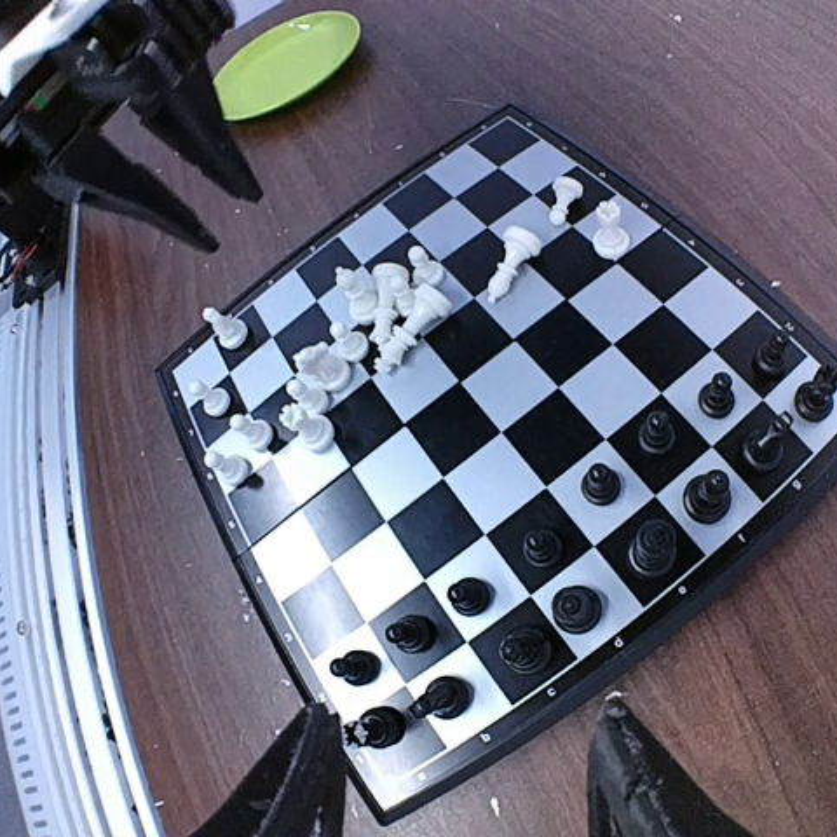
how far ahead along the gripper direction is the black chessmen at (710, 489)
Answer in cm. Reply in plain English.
11.5 cm from the fingertips.
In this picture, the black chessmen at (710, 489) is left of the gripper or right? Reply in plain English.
From what I can see, right.
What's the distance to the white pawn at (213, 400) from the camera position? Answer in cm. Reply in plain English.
Approximately 30.0 cm.
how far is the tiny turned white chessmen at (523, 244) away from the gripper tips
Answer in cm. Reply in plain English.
The tiny turned white chessmen at (523, 244) is 22.5 cm away.
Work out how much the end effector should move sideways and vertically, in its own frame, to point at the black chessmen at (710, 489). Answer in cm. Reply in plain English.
In the gripper's frame, pointing the fingers straight at the black chessmen at (710, 489) calls for a shift of 9.4 cm right and 2.1 cm down.
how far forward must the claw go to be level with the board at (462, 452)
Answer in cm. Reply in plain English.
That'd be 16.5 cm.
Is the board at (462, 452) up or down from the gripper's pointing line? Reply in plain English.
In the gripper's own frame, the vertical direction toward the board at (462, 452) is down.
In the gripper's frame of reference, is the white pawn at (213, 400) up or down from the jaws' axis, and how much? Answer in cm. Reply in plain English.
The TCP, moving up or down in the gripper frame to center on the white pawn at (213, 400), needs to go 2.6 cm down.
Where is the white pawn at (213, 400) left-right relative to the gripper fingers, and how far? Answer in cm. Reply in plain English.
Approximately 13.1 cm left.
